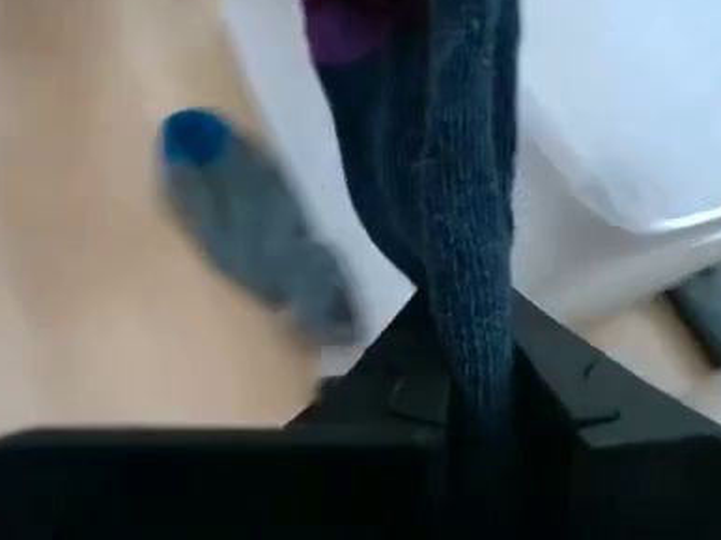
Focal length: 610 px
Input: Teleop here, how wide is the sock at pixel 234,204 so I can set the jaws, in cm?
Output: 5.9
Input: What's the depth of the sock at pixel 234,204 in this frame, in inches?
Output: 14.1
